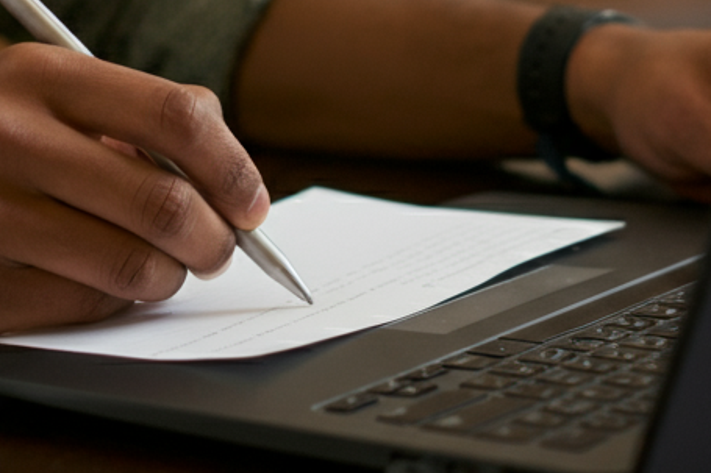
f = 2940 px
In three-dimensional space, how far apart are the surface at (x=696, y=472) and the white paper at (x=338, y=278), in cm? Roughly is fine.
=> Measured point to point, the surface at (x=696, y=472) and the white paper at (x=338, y=278) are 19 centimeters apart.
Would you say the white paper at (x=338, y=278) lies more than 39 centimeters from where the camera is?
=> Yes.
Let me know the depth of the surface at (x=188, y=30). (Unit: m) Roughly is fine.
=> Relative to the camera, the surface at (x=188, y=30) sits at a depth of 1.26 meters.
